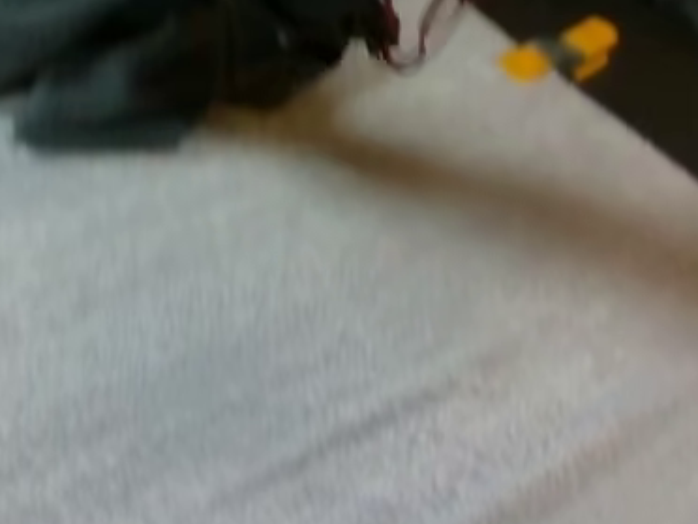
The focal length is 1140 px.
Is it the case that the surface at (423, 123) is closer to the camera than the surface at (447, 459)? No
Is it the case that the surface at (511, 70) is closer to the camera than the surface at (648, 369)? No
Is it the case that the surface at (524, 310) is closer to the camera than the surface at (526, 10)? Yes
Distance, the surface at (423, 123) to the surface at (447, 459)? 0.243 meters
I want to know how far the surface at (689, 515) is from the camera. 0.530 meters
